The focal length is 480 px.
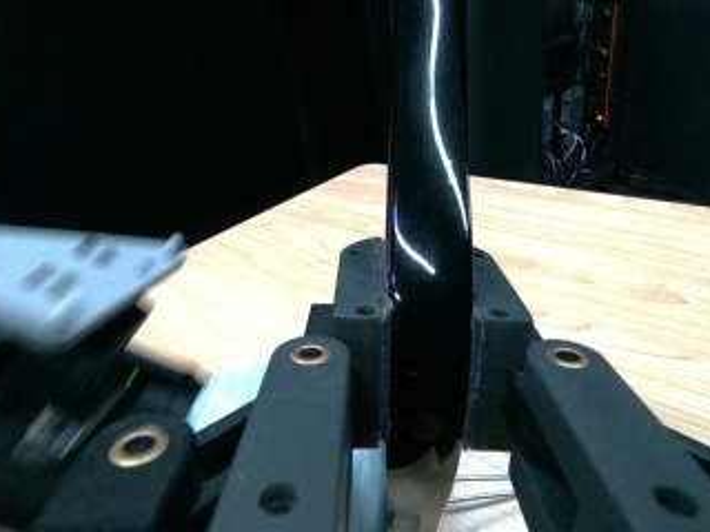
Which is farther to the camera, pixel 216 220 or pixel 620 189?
pixel 620 189

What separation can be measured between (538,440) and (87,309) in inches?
4.80

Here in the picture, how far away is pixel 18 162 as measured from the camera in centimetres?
88.7

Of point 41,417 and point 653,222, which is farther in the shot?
point 653,222

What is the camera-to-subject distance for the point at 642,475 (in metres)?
0.051

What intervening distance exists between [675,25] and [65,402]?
71.51 inches

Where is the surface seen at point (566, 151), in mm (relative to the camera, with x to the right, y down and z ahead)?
(814, -438, 1817)

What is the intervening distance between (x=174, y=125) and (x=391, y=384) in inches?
43.18

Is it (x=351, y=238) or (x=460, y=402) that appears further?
(x=351, y=238)

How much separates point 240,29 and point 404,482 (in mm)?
1195

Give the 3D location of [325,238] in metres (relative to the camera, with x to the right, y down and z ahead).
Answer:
(-0.034, -0.032, 0.557)

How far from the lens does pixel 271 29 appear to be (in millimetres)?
1145

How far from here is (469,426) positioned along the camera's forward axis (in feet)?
0.272

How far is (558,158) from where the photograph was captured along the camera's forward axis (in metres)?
1.817

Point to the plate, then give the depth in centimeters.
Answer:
[429,200], 8.0 centimeters

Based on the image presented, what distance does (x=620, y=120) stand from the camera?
173.2 centimetres

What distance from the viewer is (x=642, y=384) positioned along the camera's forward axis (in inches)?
11.41

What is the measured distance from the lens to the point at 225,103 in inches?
43.77
